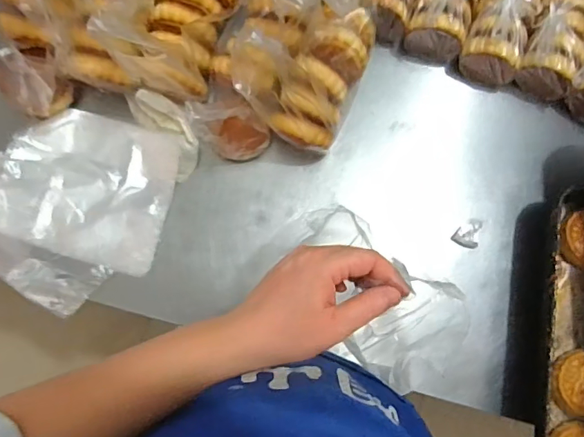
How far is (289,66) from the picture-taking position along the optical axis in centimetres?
51.1

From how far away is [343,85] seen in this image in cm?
59.5

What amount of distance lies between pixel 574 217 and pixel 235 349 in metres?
0.469

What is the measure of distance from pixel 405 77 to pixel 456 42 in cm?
8.3

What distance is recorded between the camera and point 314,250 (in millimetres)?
343

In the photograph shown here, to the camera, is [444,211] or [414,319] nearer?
[414,319]

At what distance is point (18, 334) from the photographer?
1.402 meters

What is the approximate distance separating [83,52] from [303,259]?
0.388 metres

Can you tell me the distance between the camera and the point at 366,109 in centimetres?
65.7

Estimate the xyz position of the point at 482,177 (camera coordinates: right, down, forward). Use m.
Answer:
(0.265, -0.055, 0.645)

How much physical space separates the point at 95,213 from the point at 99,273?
0.073 m

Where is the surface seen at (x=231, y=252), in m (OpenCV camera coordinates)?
(-0.072, 0.046, 0.632)

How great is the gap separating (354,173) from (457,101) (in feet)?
0.583

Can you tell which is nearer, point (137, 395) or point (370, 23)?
point (137, 395)

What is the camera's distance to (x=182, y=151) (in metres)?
0.639

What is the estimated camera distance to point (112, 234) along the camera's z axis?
0.627m

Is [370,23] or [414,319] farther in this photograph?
[370,23]

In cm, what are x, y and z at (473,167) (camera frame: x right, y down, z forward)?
(25.1, -6.8, 64.7)

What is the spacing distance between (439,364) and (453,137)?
0.314 m

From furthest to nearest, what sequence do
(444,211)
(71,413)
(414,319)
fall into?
1. (444,211)
2. (414,319)
3. (71,413)

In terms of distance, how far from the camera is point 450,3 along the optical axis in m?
0.593

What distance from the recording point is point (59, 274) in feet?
2.051

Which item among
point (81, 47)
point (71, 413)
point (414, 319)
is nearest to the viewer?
point (71, 413)
